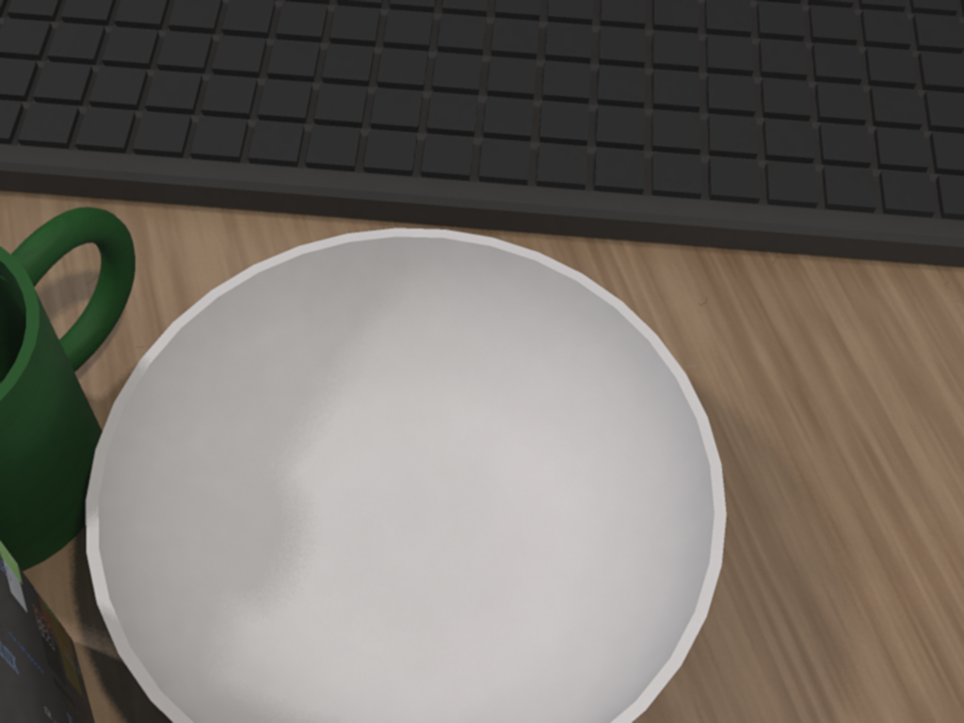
Camera distance of the bowl at (406, 494)?
a) 278 centimetres
b) 37 centimetres
c) 72 centimetres
d) 142 centimetres
=> b) 37 centimetres
i need the depth for point (876, 421)
a) 26 centimetres
b) 59 centimetres
c) 39 centimetres
d) 89 centimetres
=> c) 39 centimetres
how far away is the mug at (47, 384) from the camera in this shot
a) 10 centimetres
b) 18 centimetres
c) 55 centimetres
d) 32 centimetres
=> d) 32 centimetres
I'm wondering how far the bowl at (406, 494) is from point (58, 567).
a) 47 centimetres
b) 22 centimetres
c) 10 centimetres
=> c) 10 centimetres
Which is the more distant of point (33, 20) and point (540, 710)?
a) point (33, 20)
b) point (540, 710)
=> a) point (33, 20)
Find the depth of point (94, 116).
a) 20 centimetres
b) 42 centimetres
c) 192 centimetres
d) 90 centimetres
=> b) 42 centimetres
What is the direct line distance between point (442, 279) and the mug at (47, 384)?
a) 7 centimetres
b) 4 centimetres
c) 12 centimetres
=> c) 12 centimetres
What's the z-distance of point (811, 686) from the camera?
a) 35 centimetres
b) 63 centimetres
=> a) 35 centimetres
